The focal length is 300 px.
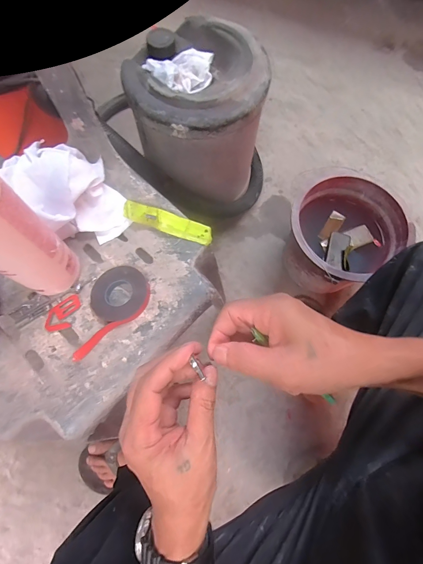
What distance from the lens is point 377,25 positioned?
116.6 centimetres

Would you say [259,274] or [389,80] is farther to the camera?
[389,80]

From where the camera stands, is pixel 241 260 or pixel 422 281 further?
pixel 241 260

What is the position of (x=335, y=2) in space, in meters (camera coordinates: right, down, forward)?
(0.528, -1.186, 1.279)

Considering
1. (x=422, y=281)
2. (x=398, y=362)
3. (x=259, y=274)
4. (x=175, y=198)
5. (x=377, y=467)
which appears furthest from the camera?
(x=259, y=274)

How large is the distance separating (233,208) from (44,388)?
2.124 feet

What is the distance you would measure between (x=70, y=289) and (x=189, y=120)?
0.36 metres

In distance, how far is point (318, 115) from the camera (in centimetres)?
102.3

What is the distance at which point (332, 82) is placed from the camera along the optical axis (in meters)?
1.08

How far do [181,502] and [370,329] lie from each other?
0.38 metres

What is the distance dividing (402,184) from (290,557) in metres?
1.01

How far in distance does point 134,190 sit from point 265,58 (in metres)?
0.39

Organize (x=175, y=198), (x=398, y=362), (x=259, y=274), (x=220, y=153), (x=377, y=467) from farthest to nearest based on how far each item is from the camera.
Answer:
(x=259, y=274)
(x=175, y=198)
(x=220, y=153)
(x=377, y=467)
(x=398, y=362)

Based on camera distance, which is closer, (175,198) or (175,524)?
(175,524)

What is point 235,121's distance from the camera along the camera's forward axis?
559mm

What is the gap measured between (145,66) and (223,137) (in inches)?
8.44

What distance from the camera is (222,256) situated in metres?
0.88

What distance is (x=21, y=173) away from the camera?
41.8cm

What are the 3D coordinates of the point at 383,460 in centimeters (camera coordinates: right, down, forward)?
(19.7, 20.5, 33.9)

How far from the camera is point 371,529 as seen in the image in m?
0.27

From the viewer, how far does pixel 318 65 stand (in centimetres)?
112.0

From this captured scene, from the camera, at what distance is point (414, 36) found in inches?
43.56

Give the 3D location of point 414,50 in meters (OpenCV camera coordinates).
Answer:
(0.757, -0.864, 1.121)
